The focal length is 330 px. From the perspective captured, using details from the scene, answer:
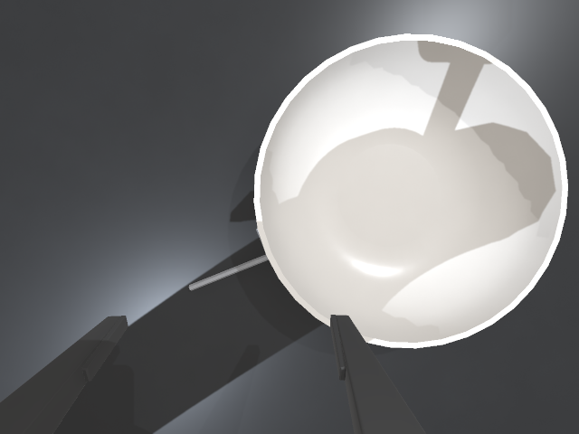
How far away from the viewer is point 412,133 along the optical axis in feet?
0.66

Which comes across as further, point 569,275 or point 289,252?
point 569,275

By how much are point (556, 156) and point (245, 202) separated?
0.17 meters

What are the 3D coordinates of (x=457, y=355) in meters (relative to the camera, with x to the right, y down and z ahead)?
(0.108, 0.090, 0.212)

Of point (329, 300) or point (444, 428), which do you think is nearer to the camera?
point (329, 300)

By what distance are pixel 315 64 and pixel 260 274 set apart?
13.6 cm

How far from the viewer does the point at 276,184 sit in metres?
0.18

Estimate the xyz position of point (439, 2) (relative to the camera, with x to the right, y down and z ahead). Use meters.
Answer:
(0.092, -0.133, 0.203)

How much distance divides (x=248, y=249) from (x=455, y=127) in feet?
0.48

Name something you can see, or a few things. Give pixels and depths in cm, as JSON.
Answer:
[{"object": "bowl", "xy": [411, 190], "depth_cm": 20.4}, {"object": "hex key", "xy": [229, 271], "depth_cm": 20.7}]

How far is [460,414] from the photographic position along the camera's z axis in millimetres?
214

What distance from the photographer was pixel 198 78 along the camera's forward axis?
0.672 feet

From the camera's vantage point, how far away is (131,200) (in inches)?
8.20

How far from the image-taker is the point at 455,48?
0.17 metres

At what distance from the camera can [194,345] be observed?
8.35 inches

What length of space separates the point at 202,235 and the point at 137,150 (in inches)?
2.64

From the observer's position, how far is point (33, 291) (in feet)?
0.69

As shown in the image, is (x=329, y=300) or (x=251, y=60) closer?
(x=329, y=300)
